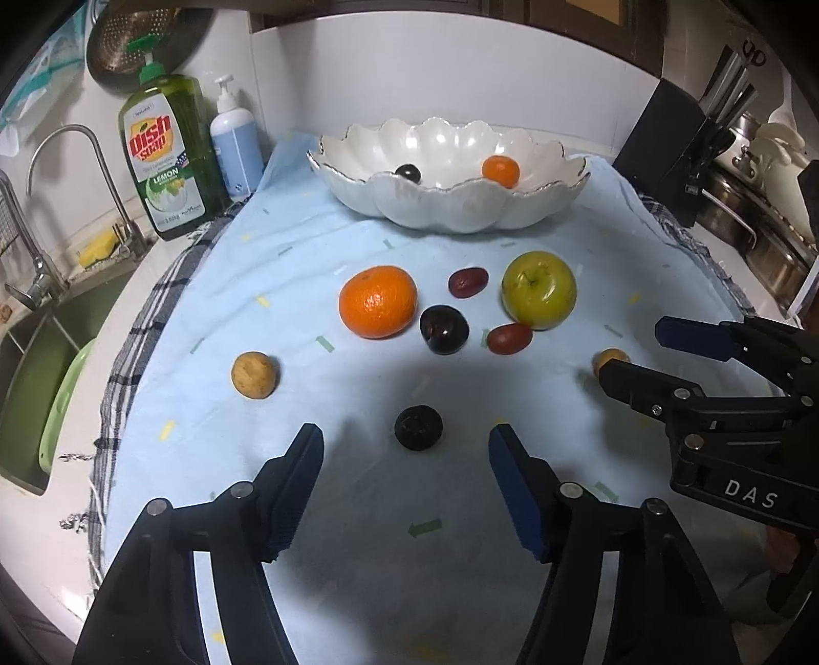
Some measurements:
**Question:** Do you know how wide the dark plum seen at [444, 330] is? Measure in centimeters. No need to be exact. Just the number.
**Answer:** 3

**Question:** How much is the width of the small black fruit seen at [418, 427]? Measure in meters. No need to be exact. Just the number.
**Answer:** 0.02

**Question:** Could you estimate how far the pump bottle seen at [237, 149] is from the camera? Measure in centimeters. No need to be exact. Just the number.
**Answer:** 29

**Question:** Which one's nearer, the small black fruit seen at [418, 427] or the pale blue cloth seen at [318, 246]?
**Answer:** small black fruit

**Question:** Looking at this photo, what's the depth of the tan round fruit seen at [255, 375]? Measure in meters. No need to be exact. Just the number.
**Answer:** 0.15

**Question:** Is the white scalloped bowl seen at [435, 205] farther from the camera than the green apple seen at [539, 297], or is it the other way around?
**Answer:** white scalloped bowl

